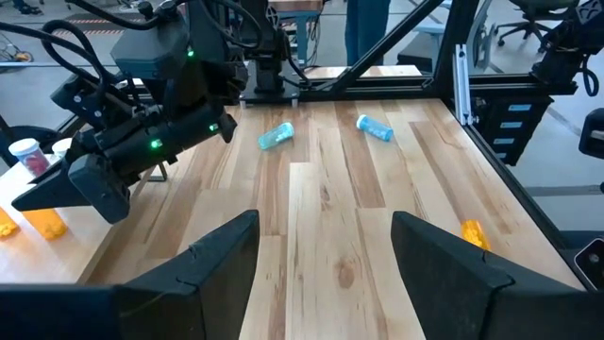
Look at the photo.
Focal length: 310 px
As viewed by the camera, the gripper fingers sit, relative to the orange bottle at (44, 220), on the right.
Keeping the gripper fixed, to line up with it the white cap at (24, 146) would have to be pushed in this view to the right.
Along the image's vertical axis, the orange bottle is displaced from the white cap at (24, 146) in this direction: down.
